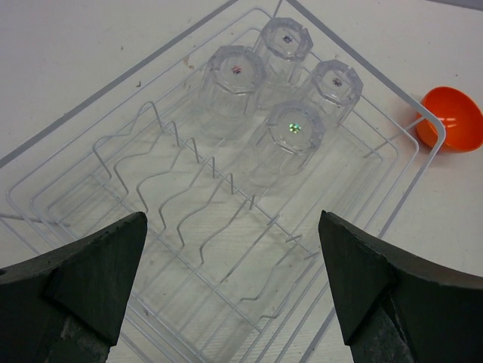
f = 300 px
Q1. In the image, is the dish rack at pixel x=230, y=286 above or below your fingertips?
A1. below

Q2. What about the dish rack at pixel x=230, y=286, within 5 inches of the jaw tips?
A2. no

